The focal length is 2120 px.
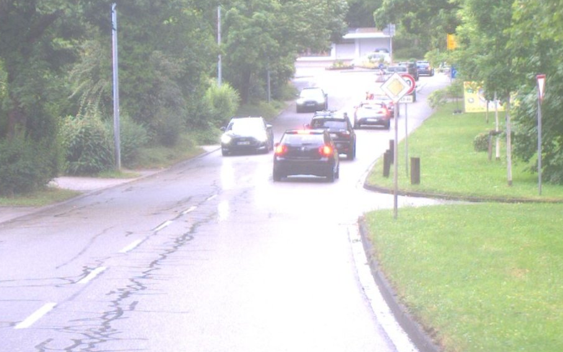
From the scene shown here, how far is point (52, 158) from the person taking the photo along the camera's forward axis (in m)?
50.9

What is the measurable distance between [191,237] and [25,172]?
649 inches

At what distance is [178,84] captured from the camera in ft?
248

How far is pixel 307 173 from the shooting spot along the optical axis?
59741 mm

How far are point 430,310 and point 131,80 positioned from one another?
53693 mm

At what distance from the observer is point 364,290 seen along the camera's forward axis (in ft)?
81.5

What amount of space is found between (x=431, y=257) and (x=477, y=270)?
3234mm

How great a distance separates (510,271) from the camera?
83.8ft

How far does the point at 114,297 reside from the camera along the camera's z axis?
75.7ft

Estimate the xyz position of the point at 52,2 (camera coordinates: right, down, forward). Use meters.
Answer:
(-5.74, -4.30, 53.05)

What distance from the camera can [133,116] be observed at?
65.5 m

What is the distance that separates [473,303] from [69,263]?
10067mm

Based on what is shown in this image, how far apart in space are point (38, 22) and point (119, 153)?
46.2 feet

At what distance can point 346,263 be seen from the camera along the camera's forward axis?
96.9 ft

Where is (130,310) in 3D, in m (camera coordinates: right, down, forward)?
(-1.52, 1.35, 21.38)

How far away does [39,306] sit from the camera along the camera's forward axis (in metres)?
22.2

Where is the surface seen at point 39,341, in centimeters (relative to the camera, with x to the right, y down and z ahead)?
(-207, 141, 1815)
